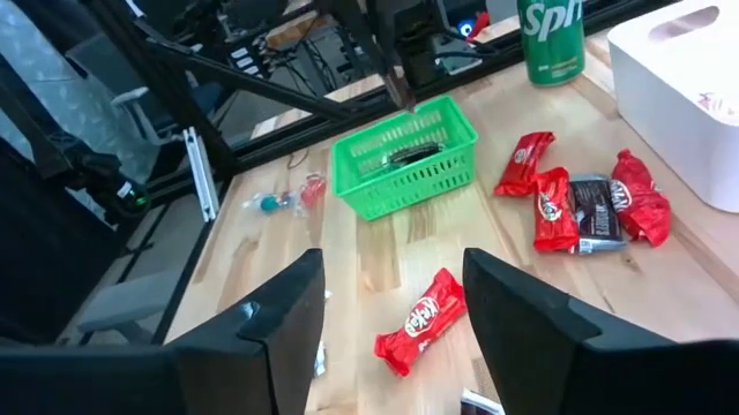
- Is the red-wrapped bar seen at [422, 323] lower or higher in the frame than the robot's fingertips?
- Lower.
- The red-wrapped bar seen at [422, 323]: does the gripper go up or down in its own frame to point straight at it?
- Down.
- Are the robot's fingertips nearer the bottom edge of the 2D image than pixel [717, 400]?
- No.
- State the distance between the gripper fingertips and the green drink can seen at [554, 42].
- 42.0 cm.
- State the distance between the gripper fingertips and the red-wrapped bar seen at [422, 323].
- 18.3 cm.
